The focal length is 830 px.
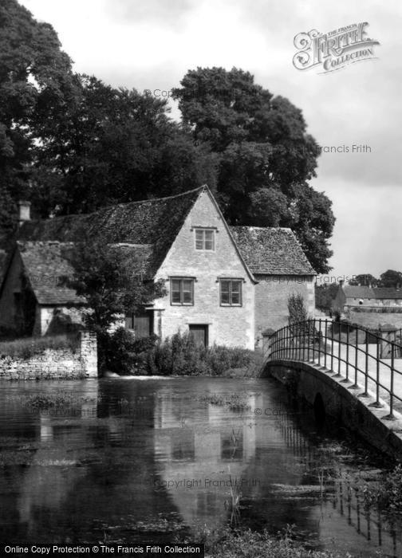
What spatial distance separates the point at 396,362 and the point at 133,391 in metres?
9.07

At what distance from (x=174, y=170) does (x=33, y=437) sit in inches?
1586

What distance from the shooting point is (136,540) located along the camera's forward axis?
10.5 metres

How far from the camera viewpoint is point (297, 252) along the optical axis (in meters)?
53.0

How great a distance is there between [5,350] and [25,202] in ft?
85.4

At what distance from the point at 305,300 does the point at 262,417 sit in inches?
1186

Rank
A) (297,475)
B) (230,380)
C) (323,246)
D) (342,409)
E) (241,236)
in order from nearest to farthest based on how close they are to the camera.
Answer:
1. (297,475)
2. (342,409)
3. (230,380)
4. (241,236)
5. (323,246)

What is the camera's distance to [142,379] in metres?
34.2

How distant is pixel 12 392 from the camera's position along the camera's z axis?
91.6 feet

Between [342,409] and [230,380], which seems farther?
[230,380]

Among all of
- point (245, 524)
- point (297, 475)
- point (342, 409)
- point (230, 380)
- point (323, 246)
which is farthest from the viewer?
point (323, 246)

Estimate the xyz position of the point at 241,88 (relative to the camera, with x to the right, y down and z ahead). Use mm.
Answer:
(3076, -14590, 63594)

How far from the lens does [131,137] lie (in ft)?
182

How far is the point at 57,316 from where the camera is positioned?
126 ft

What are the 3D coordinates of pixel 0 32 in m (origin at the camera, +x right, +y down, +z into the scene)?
(-12.66, -15.57, 52.53)

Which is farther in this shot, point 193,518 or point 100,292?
point 100,292

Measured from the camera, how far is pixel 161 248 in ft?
145

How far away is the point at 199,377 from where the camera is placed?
35.8 metres

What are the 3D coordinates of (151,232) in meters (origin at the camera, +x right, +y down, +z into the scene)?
(-2.78, -2.60, 46.41)

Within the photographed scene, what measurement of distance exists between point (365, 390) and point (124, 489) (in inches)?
255

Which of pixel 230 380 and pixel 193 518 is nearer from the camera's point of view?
pixel 193 518

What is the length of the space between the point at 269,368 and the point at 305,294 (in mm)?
20098

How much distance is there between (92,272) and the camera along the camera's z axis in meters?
35.0
